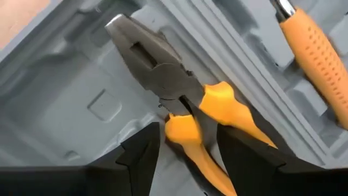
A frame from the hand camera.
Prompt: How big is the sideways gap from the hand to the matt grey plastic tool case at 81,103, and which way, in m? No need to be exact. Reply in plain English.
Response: I need to move sideways to line up with the matt grey plastic tool case at 81,103, and the move is 0.07 m to the left.

